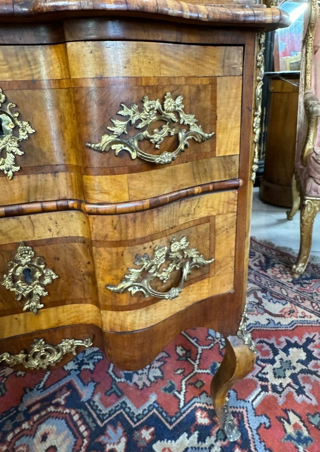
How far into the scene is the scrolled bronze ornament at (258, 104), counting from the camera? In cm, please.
The z-distance from the camera to the scrolled bronze ornament at (258, 104) is 75.6 cm.

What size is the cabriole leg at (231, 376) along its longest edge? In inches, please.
Judging from the image, the cabriole leg at (231, 376) is about 9.8 in long.

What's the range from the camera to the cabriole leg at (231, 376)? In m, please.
The estimated depth of the cabriole leg at (231, 376) from the camera is 0.926 m.

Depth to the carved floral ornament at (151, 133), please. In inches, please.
The camera is separated from the carved floral ornament at (151, 133) by 27.1 in.

